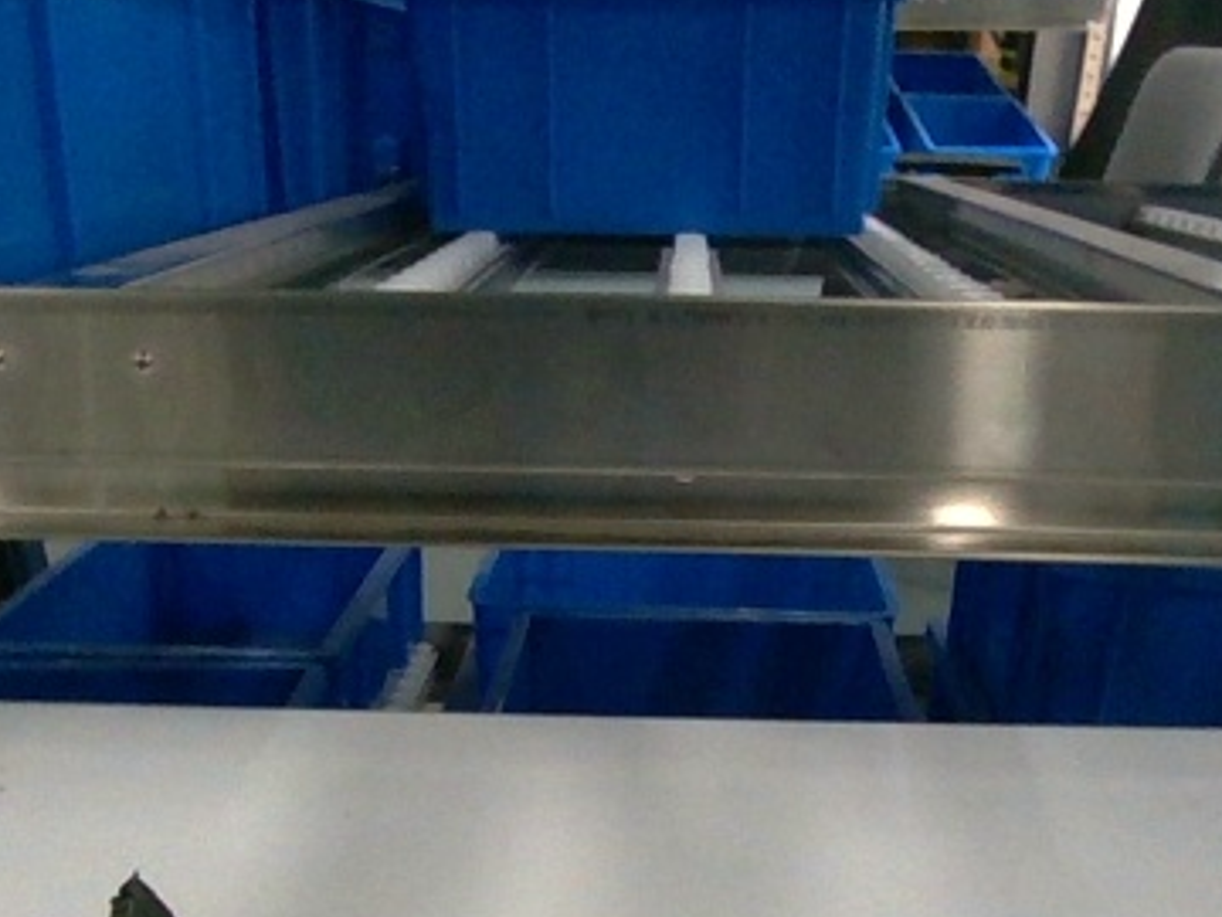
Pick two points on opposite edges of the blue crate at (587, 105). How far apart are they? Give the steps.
True size ≈ 30.8 cm
Edge pixels: (426, 105), (880, 105)
Size in the image = 880 − 426 = 454 px
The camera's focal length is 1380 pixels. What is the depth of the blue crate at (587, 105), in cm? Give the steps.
Depth = focal length × true size / size in the image = 1380 × 30.8 / 454 = 93.6 cm
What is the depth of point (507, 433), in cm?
53.1
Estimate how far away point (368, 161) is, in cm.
102.6
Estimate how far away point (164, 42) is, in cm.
73.6
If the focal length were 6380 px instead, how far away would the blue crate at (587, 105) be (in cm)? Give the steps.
Depth = focal length × true size / size in the image = 6380 × 30.8 / 454 = 432.8 cm
